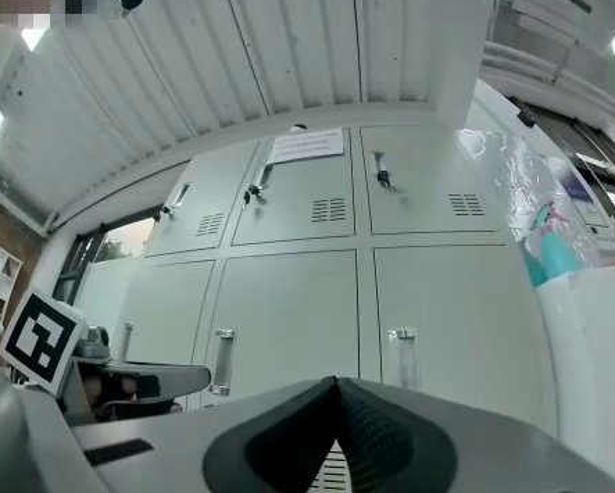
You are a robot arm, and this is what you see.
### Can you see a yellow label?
no

